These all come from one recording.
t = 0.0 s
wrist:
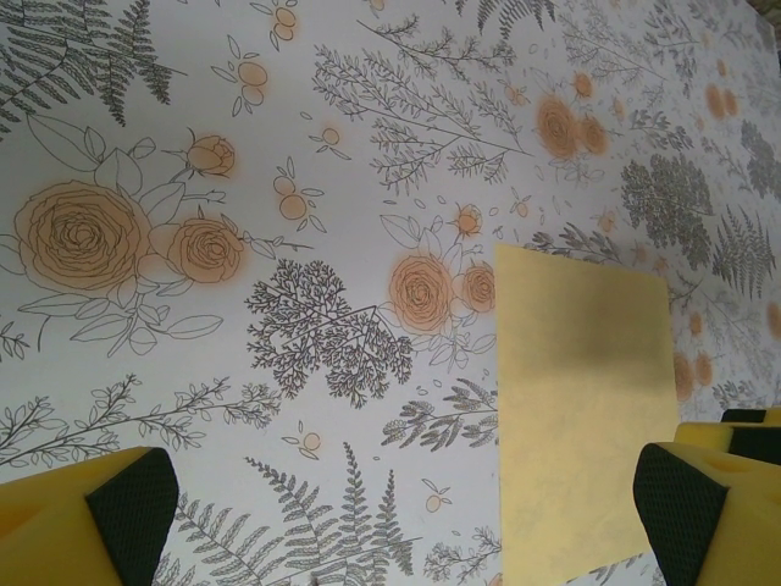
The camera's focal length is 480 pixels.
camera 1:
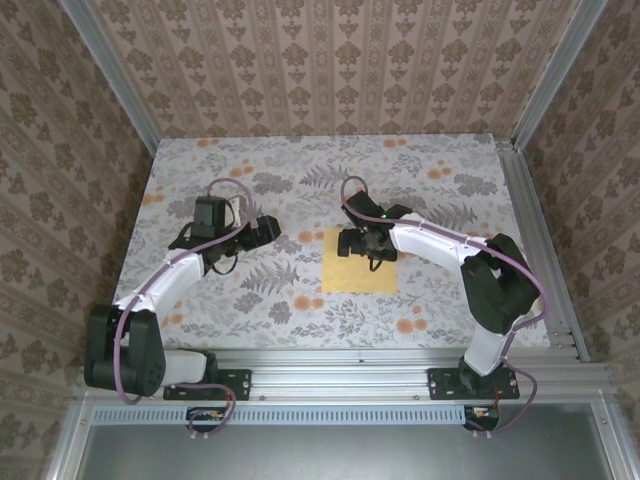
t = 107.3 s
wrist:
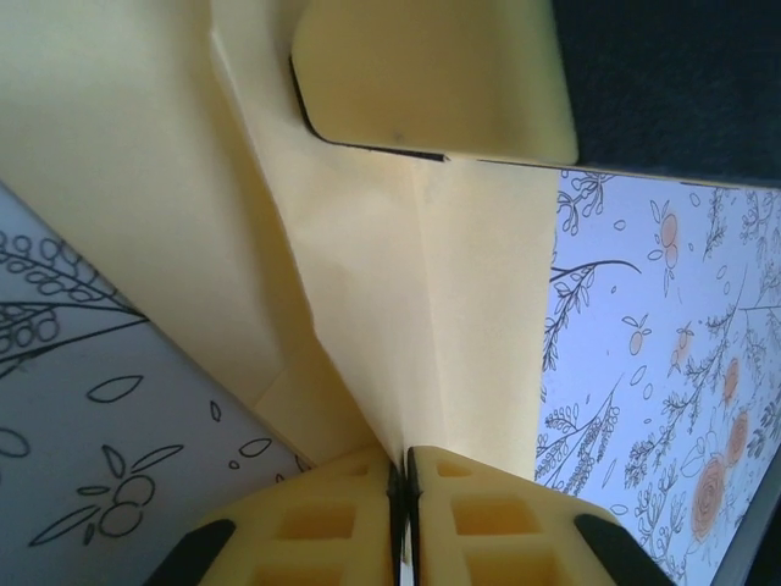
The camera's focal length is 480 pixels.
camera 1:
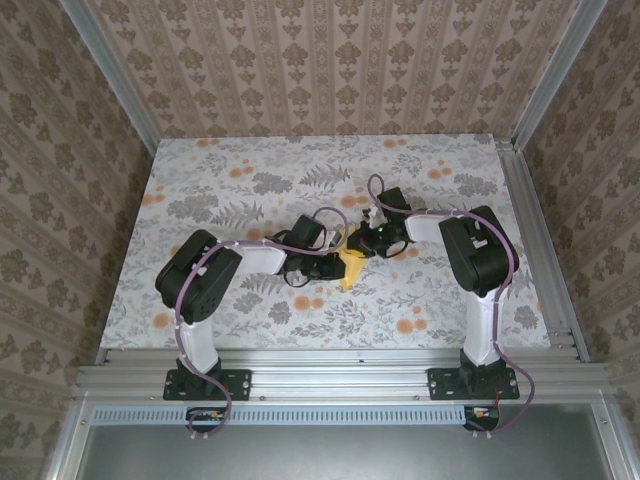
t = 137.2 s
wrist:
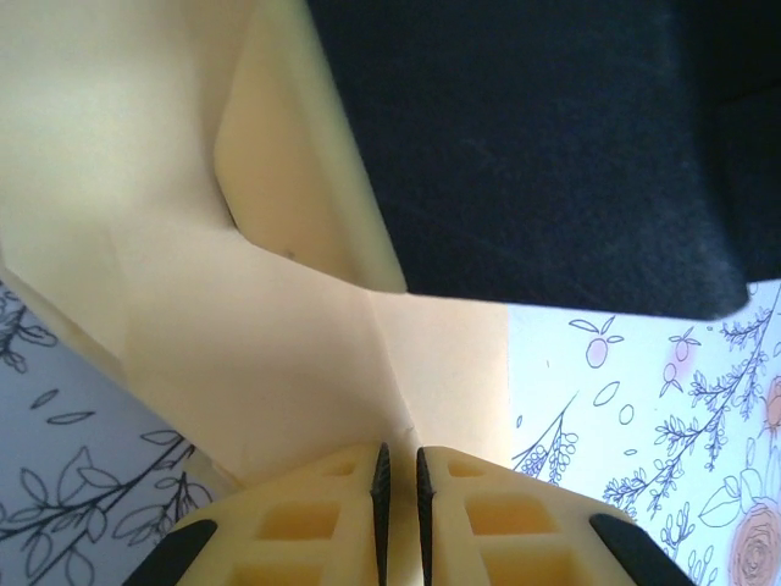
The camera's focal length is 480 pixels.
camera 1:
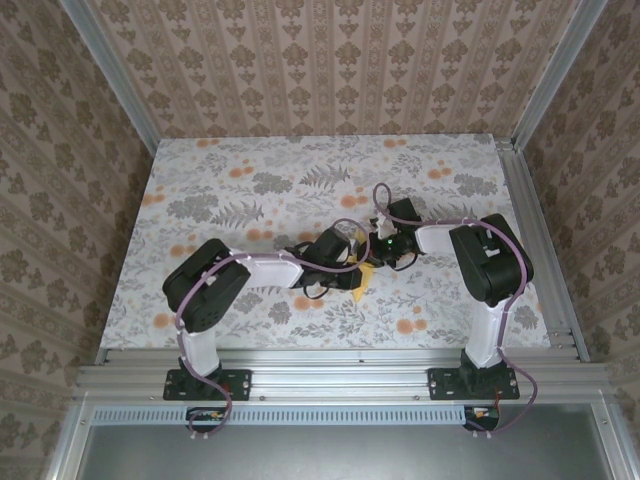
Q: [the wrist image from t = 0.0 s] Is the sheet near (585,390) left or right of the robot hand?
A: right
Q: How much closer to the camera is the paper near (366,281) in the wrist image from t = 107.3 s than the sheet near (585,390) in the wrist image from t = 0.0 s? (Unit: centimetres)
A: 22
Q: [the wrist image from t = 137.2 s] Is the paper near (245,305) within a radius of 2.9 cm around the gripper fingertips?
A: No.
